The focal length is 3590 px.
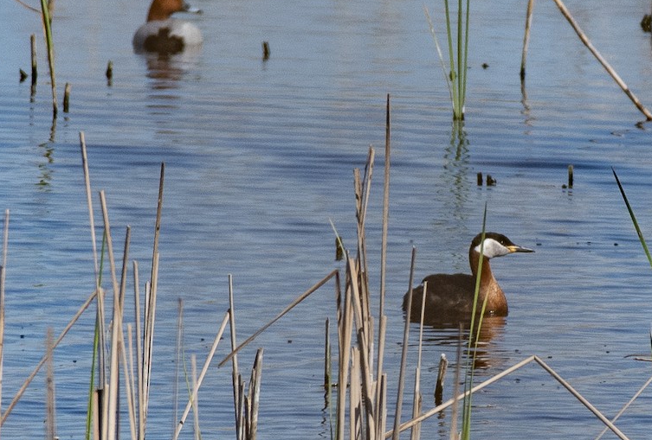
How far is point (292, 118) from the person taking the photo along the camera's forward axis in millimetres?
34257

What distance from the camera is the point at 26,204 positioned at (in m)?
25.6

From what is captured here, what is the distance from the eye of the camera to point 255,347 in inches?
723

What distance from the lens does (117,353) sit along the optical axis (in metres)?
9.81

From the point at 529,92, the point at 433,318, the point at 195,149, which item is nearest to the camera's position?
the point at 433,318

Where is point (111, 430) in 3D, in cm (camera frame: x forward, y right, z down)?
(965, -58, 57)

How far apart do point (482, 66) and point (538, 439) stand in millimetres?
26009

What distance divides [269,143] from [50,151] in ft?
8.29

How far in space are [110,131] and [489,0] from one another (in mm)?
20741

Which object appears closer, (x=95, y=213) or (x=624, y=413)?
(x=624, y=413)

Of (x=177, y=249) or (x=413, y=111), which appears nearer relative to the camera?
(x=177, y=249)

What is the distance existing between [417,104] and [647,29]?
11.4m

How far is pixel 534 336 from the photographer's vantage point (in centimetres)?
1979

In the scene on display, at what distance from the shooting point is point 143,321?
1380cm

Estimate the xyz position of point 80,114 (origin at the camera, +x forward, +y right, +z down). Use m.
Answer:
(34.17, -2.33, -1.01)

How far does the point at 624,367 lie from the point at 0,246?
5.78 meters

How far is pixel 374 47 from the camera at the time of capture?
145ft

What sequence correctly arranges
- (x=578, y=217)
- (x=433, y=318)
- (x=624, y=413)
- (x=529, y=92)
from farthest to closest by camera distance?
(x=529, y=92), (x=578, y=217), (x=433, y=318), (x=624, y=413)

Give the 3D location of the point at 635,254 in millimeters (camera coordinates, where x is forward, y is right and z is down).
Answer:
(23824, 2060, 230)

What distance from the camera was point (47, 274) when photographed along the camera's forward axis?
21.3m

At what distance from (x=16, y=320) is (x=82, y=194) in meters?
7.76

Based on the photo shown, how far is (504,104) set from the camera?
36.6 m
